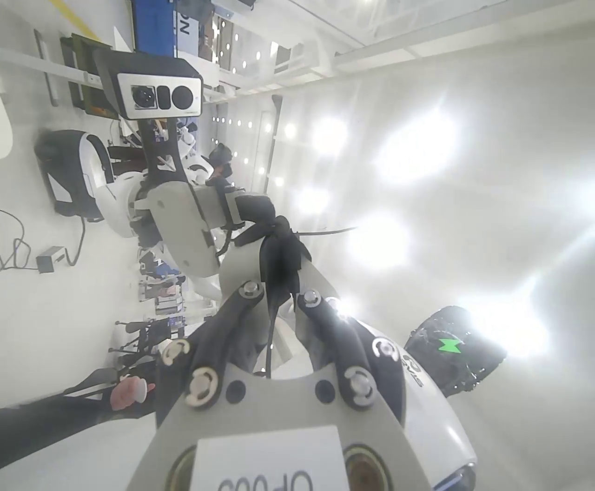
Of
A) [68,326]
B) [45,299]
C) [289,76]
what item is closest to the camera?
[45,299]

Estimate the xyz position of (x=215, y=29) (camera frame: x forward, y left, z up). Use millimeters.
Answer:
(5157, 1749, 5348)

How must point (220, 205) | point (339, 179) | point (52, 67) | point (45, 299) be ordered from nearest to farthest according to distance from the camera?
point (220, 205) → point (52, 67) → point (45, 299) → point (339, 179)

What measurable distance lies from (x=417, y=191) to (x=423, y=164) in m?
0.436

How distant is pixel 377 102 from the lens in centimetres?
400.4

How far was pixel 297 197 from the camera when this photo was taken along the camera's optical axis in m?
5.505

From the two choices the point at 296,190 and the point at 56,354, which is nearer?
the point at 56,354

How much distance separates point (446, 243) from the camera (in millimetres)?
3124

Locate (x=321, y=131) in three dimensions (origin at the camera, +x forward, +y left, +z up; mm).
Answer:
(4896, -845, 2652)

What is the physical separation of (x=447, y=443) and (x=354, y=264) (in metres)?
4.214

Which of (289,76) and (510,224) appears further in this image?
(289,76)

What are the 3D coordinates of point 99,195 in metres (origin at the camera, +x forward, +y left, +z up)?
(0.264, 0.238, 0.062)

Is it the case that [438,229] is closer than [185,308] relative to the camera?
Yes

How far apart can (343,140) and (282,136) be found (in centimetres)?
211.7

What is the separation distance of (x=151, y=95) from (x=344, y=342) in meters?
0.208

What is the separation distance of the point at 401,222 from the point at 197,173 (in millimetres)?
3323

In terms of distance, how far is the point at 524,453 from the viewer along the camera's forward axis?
249.7cm

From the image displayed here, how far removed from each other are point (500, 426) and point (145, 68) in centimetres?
456.4

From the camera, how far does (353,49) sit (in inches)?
179.74

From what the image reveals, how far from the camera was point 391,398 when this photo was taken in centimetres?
6.4

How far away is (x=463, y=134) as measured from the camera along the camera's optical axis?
9.933 ft

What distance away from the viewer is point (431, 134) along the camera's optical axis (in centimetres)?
333.9

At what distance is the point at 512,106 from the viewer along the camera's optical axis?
2.672 metres
